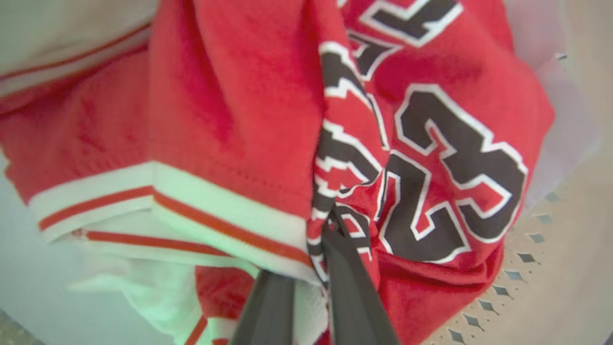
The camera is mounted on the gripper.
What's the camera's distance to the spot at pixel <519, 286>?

4.6 inches

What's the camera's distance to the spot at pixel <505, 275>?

4.9 inches

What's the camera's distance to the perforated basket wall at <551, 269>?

4.4 inches

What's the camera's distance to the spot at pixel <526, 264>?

4.7 inches

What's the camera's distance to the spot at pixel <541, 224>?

4.8 inches

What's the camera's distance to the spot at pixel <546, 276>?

4.4 inches

